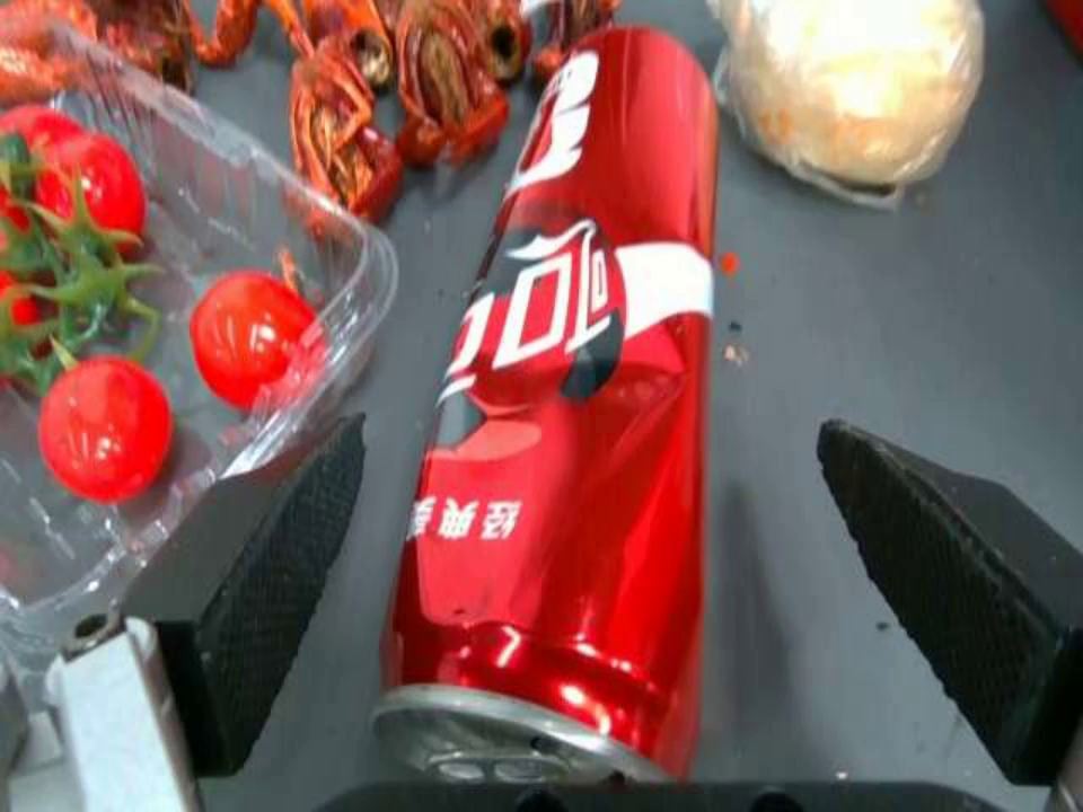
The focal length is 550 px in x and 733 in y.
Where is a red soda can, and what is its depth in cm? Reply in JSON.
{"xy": [543, 635], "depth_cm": 7.8}
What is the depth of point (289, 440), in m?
0.13
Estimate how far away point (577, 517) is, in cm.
8.7
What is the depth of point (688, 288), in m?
0.11
